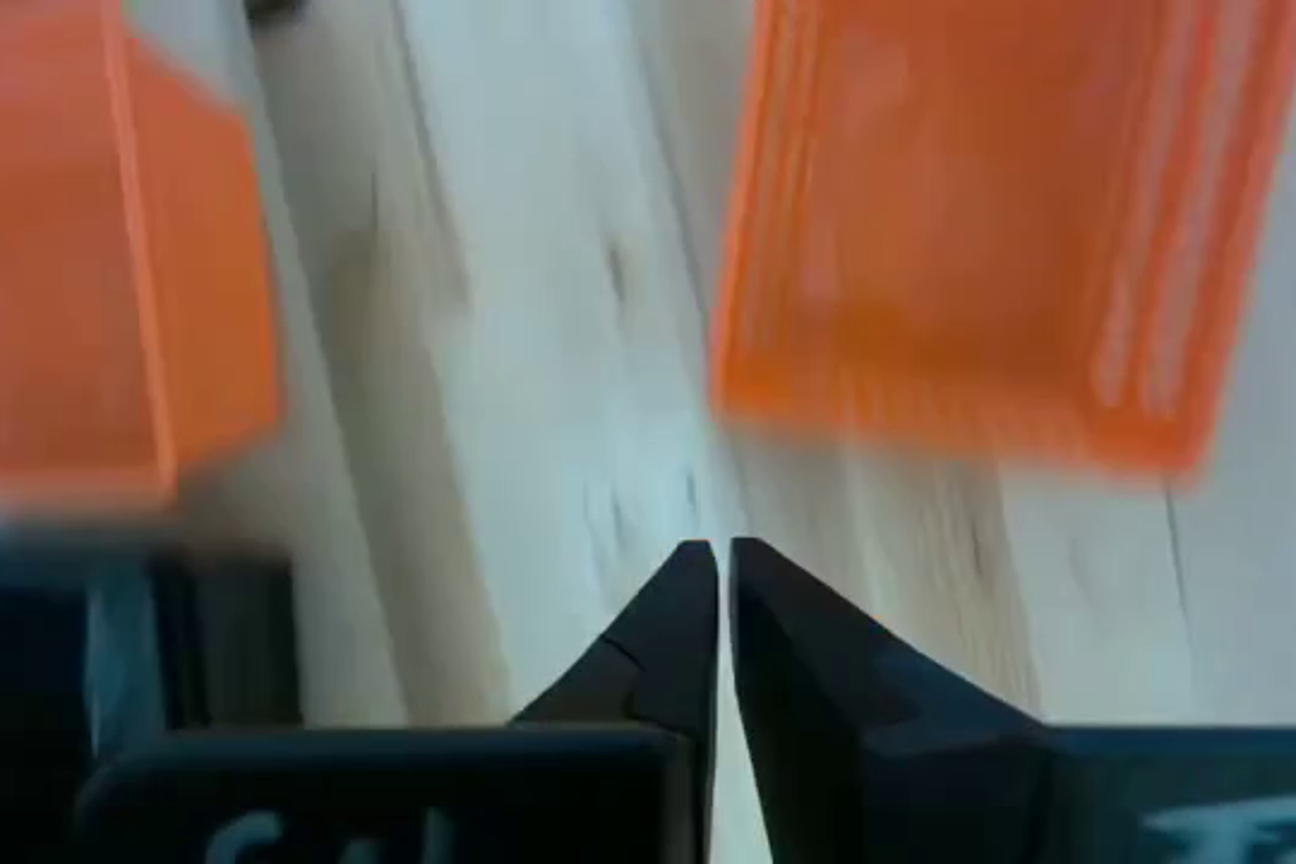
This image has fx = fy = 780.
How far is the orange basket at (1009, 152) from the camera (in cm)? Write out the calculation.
Real size: about 14.6 cm
Opposite edges: (738, 174), (1254, 243)
Apparent size = sqrt((1254 - 738)^2 + (243 - 174)^2) = 521 px
Distance = focal length * real size / apparent size = 780 * 14.6 / 521 = 21.9 cm
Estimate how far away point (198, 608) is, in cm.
18.7
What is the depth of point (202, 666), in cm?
18.9
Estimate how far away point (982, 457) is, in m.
0.236
